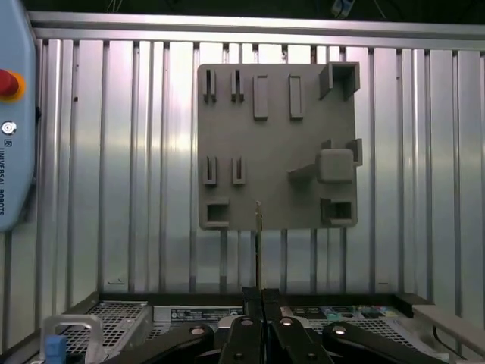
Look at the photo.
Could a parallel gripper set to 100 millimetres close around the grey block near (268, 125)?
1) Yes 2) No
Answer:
2
